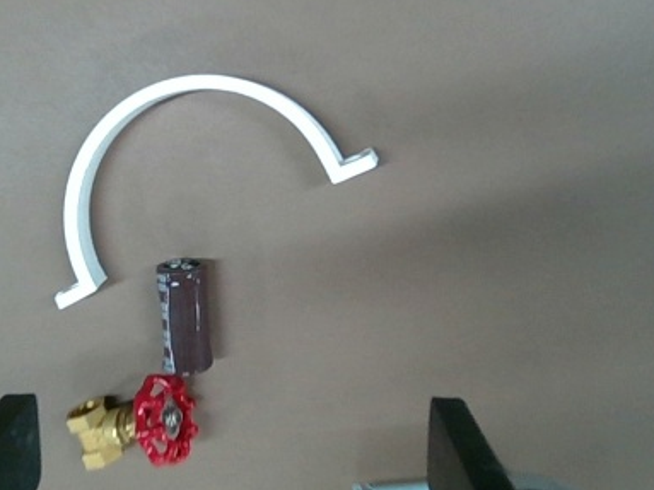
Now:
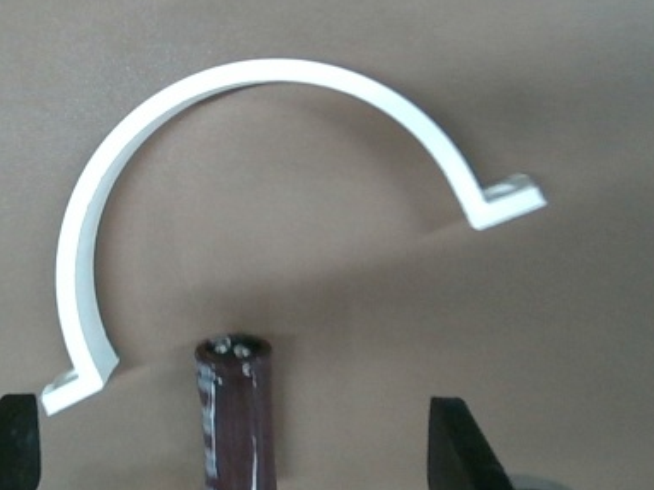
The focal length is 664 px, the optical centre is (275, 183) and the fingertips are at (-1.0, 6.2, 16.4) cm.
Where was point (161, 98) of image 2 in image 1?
[132, 100]
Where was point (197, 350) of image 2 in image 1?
[157, 268]
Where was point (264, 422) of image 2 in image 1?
[203, 315]
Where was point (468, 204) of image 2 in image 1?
[328, 167]
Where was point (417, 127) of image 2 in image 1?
[297, 119]
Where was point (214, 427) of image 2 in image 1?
[168, 314]
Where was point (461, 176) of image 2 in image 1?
[325, 150]
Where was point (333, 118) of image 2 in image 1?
[247, 112]
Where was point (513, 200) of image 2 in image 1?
[357, 164]
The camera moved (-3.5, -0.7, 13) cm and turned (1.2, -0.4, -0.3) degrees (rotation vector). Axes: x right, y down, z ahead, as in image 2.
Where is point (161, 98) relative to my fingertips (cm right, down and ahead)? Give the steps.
In image 1: (132, 100)
Lens distortion: small
Without the rotation = (132, 100) rotated by (-1.2, 0.4, 0.3) degrees = (138, 113)
Disparity in x = 138 - 161 = -23 px
Pixels from centre = 138 - 275 = -137 px
Depth = (focal length * move right - pixels from centre * move ahead) / disparity = (664 * (-3.5) - (-137) * 13) / (-23) = (-2324 - (-1781)) / (-23) = -543 / (-23) = 23.6 cm
Right of the camera = (x - centre x) * depth / focal length = (161 - 275) * 23.6 / 664 = -4.1 cm
Down from the camera = (y - centre y) * depth / focal length = (98 - 183) * 23.6 / 664 = -3.0 cm
From the fingertips = (right, down, depth) - fingertips = (-4.1, -3.0, 23.6) - (-1.0, 6.2, 16.4) = (-3.1, -9.2, 7.2) cm
Between the fingers? no
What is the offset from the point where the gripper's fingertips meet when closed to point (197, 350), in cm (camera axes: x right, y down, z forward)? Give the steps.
In image 1: (157, 268)
Lens distortion: small
Without the rotation = (157, 268) rotated by (-1.2, 0.4, 0.3) degrees = (161, 281)
Disparity in y = 281 - 350 = -69 px
Pixels from centre = 281 - 183 = 98 px
Depth = (focal length * move down - pixels from centre * move ahead) / disparity = (664 * (-0.7) - 98 * 13) / (-69) = (-464.8 - 1274) / (-69) = -1738.8 / (-69) = 25.2 cm
Right of the camera = (x - centre x) * depth / focal length = (197 - 275) * 25.2 / 664 = -3.0 cm
Down from the camera = (y - centre y) * depth / focal length = (350 - 183) * 25.2 / 664 = 6.3 cm
From the fingertips = (right, down, depth) - fingertips = (-3.0, 6.3, 25.2) - (-1.0, 6.2, 16.4) = (-2.0, 0.1, 8.8) cm
Between the fingers? no
